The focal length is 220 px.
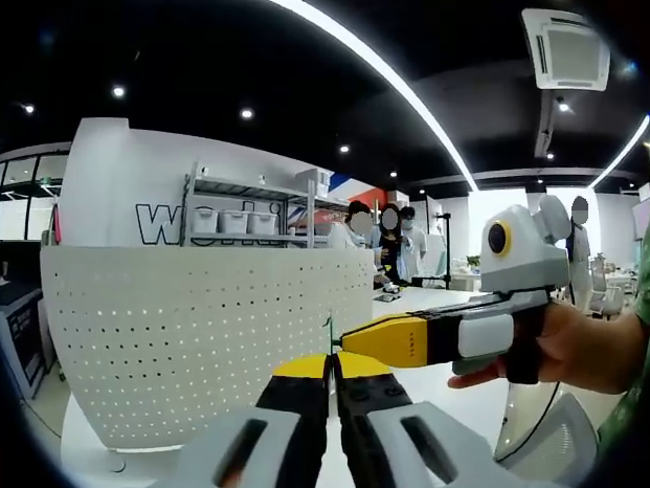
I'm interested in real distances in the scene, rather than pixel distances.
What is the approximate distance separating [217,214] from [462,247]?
536.1 centimetres

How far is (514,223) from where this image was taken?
11.2 cm

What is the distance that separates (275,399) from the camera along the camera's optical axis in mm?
64

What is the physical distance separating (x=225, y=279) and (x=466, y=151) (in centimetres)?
448.3

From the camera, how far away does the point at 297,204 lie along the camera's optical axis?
11.090ft

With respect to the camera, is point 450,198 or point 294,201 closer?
point 294,201

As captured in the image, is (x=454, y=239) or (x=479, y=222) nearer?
(x=479, y=222)

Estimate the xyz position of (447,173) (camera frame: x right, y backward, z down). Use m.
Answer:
(2.927, -4.543, -1.713)

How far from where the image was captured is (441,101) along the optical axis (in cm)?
213.3

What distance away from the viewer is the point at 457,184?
484.5cm

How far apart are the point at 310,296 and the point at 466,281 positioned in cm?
311.3

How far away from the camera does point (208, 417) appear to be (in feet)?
0.858

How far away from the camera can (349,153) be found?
393.3 cm

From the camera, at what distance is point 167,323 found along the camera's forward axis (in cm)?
24.6

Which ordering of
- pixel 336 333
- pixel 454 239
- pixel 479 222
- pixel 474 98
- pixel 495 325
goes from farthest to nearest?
pixel 454 239 → pixel 479 222 → pixel 474 98 → pixel 336 333 → pixel 495 325

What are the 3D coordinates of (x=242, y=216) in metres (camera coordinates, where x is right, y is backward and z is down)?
(-0.872, -2.213, -0.295)

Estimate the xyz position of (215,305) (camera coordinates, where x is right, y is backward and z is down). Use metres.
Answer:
(-0.169, -0.301, 0.093)

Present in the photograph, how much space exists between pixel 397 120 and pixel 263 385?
3.427 m

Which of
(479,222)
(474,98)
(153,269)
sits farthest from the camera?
(479,222)

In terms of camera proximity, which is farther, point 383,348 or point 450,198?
point 450,198

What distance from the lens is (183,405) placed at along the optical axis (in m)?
0.236

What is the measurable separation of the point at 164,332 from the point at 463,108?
346.9 centimetres

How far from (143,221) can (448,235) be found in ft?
10.751
